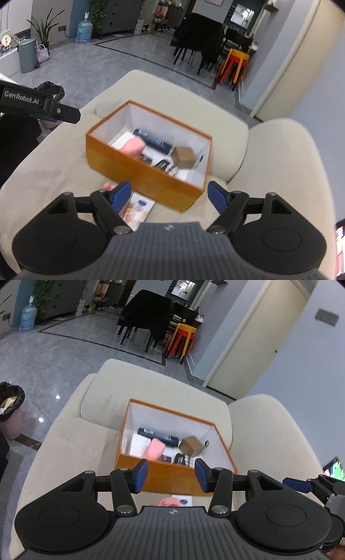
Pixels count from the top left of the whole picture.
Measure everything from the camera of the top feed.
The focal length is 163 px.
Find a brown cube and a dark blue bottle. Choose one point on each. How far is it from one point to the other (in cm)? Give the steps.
Brown cube: pixel (183, 158), depth ~ 46.6 cm
Dark blue bottle: pixel (152, 141), depth ~ 50.0 cm
Gap in the image plane ~ 10.5 cm
Depth gap = 50.0 - 46.6 = 3.4 cm
Straight-line distance = sqrt(gap in the image plane**2 + depth gap**2) = sqrt(10.5**2 + 3.4**2) = 11.0 cm
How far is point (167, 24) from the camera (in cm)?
388.5
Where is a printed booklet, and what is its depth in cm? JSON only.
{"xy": [138, 210], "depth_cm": 35.6}
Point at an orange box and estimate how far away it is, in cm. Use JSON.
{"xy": [138, 172], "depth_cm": 34.8}
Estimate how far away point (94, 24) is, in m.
1.85
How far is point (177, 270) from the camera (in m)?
0.04
